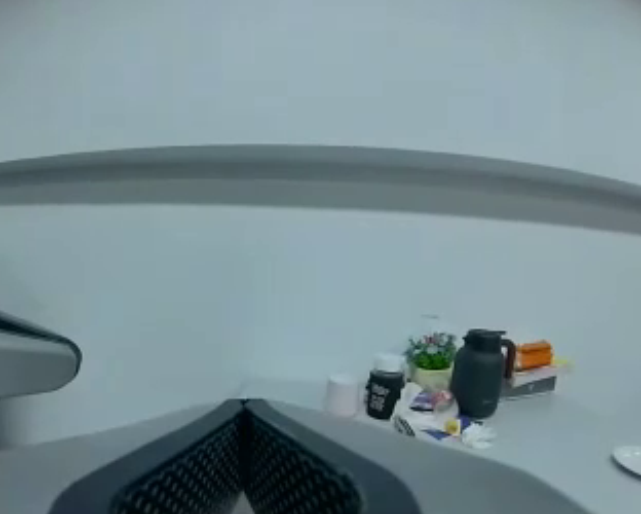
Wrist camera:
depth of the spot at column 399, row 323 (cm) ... 92.6
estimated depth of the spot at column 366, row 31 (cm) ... 92.2
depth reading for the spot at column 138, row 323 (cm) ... 84.9
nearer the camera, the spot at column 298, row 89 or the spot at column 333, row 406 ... spot at column 333, row 406
